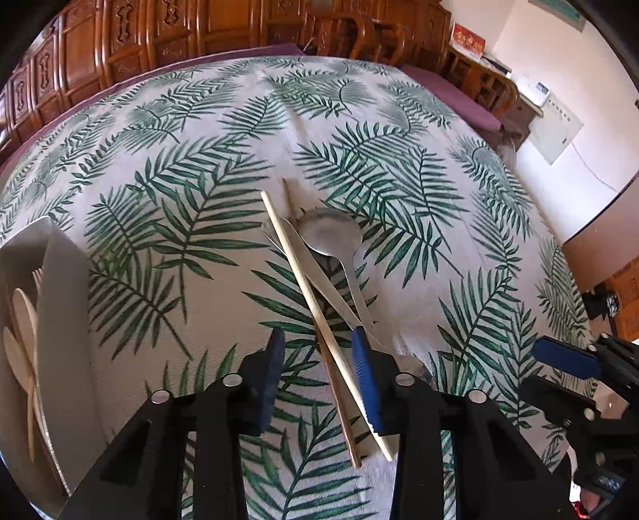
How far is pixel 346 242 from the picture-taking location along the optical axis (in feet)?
0.53

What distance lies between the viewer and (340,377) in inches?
5.18

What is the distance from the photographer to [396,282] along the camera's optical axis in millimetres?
166

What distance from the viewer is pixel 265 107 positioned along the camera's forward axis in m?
0.24

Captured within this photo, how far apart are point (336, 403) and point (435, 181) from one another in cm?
22.8

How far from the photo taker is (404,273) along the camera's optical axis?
170mm

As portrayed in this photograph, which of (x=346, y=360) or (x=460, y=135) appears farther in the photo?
(x=460, y=135)

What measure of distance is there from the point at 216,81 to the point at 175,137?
0.17 m

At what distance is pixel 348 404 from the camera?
125 millimetres

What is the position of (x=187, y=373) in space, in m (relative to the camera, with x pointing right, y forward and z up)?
(-0.076, 0.118, -0.058)

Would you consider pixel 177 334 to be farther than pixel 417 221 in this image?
No

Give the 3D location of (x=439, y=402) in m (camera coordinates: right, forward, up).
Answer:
(0.038, 0.064, -0.041)

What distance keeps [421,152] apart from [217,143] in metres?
0.23

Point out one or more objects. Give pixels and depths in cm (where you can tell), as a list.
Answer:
- metal spoon (331, 234): 16.4 cm
- white holder (60, 288)

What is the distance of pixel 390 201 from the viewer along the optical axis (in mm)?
199

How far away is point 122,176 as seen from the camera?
0.17 meters

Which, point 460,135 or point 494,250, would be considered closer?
point 494,250

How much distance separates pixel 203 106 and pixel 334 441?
0.36 m
